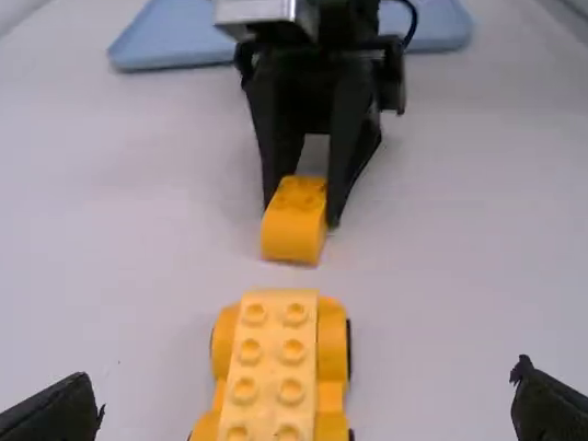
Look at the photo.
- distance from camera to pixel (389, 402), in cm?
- The camera is 18.0 cm from pixel (389, 402).
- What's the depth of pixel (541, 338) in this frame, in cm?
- Its depth is about 19.4 cm.
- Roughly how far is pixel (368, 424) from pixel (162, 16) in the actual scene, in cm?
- The distance is about 56.2 cm.
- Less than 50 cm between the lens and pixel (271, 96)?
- yes
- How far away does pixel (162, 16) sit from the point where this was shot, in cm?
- Estimated at 56.6 cm.
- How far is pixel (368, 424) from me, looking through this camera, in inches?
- About 6.8 in.
